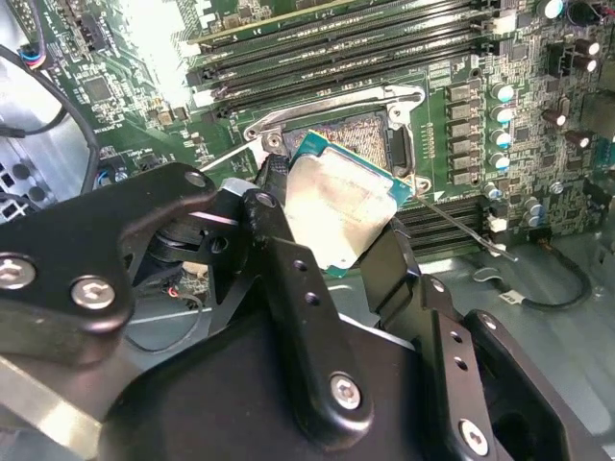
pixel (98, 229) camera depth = 72 mm
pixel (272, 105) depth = 209 mm
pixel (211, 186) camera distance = 104 mm
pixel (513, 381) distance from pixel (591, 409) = 118 mm
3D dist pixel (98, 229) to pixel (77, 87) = 177 mm
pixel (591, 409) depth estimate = 172 mm
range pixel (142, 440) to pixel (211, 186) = 68 mm
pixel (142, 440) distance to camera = 49 mm
